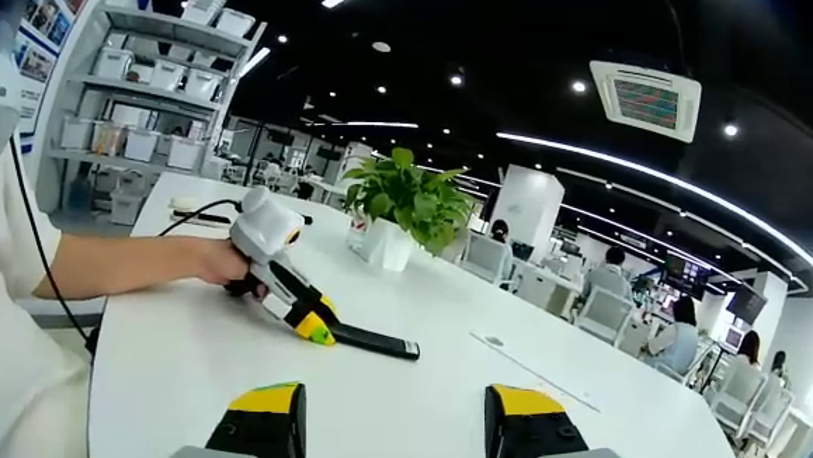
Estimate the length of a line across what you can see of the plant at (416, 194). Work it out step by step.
True size ≈ 32.8 cm
Edges: (362, 166), (466, 221)
Size in pixels = √((466 - 362)² + (221 - 166)²) = 118 px
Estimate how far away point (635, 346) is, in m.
2.04
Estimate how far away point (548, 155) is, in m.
4.48
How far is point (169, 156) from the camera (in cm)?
173.8
